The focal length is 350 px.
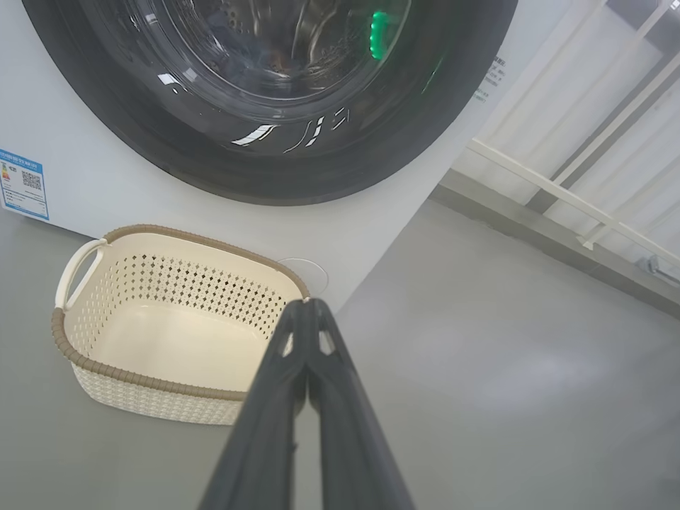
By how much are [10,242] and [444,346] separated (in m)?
0.816

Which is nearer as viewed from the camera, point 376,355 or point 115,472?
point 115,472

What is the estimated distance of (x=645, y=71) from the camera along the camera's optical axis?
3.913 feet

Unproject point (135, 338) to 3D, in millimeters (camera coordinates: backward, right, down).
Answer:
(-470, -290, 121)

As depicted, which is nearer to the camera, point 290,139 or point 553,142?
point 290,139

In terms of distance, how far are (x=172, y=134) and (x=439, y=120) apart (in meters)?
0.299

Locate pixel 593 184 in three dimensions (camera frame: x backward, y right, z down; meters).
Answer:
(-1.479, 1.060, -0.295)

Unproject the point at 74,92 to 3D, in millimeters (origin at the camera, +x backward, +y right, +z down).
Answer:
(-367, -309, -189)

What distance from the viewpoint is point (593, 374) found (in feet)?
3.233

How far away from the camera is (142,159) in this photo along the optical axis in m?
0.427

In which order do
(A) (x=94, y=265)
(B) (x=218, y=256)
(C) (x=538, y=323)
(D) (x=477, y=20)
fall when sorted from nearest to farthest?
(D) (x=477, y=20), (A) (x=94, y=265), (B) (x=218, y=256), (C) (x=538, y=323)

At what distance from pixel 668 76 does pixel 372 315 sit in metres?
1.379

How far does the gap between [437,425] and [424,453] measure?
0.065 metres

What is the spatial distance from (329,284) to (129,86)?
40.2 cm

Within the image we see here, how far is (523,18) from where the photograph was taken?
1.131 ft

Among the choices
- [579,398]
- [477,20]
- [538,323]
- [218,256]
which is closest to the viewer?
[477,20]

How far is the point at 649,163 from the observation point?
1410 millimetres

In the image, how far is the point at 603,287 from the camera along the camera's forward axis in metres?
1.544

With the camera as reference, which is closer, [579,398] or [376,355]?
[376,355]

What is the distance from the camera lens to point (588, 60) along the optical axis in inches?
45.88

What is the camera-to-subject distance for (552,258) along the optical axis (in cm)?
152.2

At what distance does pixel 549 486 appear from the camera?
0.633 meters

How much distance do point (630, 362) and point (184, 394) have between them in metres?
1.377
